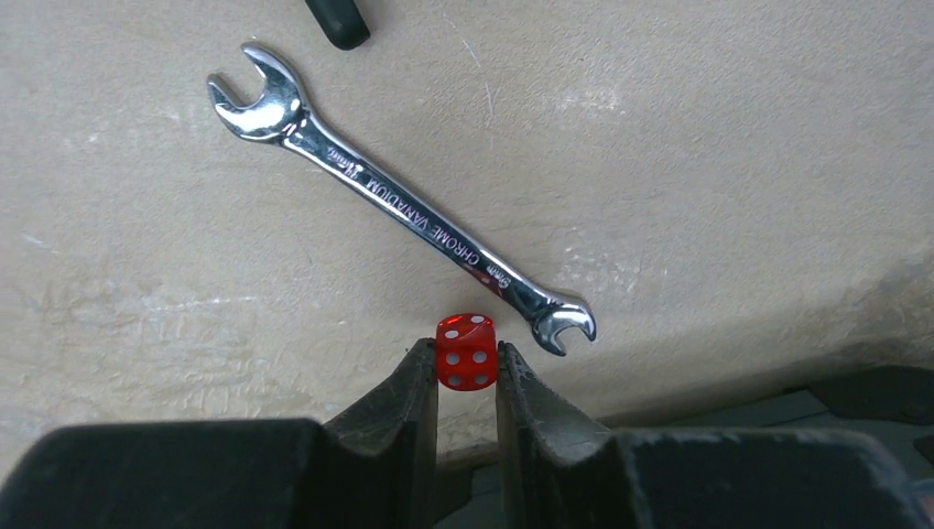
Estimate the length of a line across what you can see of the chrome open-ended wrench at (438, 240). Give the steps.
Real size ~ 11.4 cm
Opposite edges: (260, 98), (557, 336)
Size in the image = sqrt((557 - 260)**2 + (336 - 98)**2) = 381 px
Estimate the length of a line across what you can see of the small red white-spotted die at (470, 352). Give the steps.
Real size ~ 1.7 cm
Opposite edges: (436, 352), (497, 352)
Size in the image = 497 - 436 = 61 px
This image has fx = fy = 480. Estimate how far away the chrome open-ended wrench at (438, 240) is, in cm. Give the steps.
Depth = focal length * real size / size in the image = 480 * 11.4 / 381 = 14.4 cm
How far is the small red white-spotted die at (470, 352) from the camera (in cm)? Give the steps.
Depth = focal length * real size / size in the image = 480 * 1.7 / 61 = 13.4 cm
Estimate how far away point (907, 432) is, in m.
0.14
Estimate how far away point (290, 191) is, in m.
0.14
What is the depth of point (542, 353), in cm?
16.6
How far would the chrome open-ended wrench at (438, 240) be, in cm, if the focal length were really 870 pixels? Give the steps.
Depth = focal length * real size / size in the image = 870 * 11.4 / 381 = 26.0 cm
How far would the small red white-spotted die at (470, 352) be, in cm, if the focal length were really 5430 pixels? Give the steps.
Depth = focal length * real size / size in the image = 5430 * 1.7 / 61 = 151.3 cm
